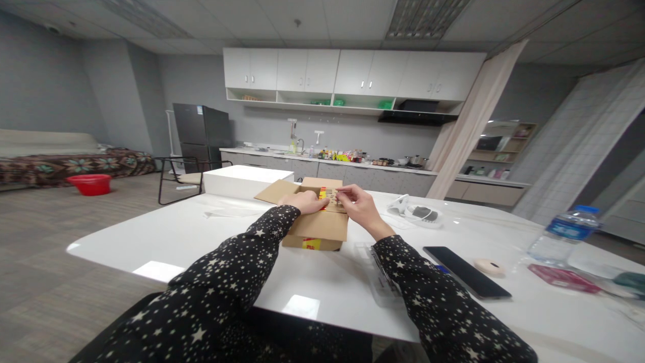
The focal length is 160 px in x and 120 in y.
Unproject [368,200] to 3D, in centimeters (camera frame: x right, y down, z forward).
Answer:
(9.8, 5.3, 33.7)

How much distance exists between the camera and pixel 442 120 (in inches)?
89.04

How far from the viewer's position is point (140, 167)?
344.8cm

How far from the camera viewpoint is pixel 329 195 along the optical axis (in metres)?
0.482

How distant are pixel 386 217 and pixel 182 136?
3.354 meters

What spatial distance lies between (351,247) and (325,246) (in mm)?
76

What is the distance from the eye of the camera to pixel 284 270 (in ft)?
1.127

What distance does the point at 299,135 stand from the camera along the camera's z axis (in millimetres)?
2870

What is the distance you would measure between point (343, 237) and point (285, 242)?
17.4 cm

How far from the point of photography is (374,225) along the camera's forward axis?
31.6 centimetres

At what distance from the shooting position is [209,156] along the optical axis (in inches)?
110.25

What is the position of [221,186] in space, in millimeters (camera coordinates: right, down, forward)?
(-460, 28, 729)

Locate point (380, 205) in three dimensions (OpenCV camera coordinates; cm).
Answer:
(30.0, 16.6, 82.8)

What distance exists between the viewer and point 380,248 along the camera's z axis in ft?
0.993

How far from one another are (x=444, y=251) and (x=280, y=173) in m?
0.736

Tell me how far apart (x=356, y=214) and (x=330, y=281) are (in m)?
0.190

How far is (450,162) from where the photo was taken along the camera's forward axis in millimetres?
2068

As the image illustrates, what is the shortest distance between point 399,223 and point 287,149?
2700mm
